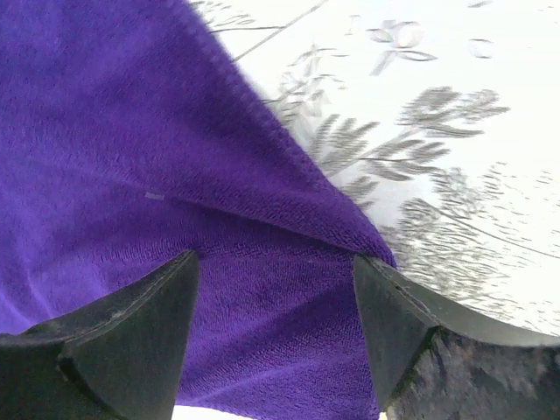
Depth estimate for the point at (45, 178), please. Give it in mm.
175 mm
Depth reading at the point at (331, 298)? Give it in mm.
159 mm
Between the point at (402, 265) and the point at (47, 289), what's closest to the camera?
the point at (402, 265)
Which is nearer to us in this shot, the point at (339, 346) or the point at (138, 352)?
the point at (138, 352)
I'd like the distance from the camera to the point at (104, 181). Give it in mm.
167 mm
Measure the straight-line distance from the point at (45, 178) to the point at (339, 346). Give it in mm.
154 mm
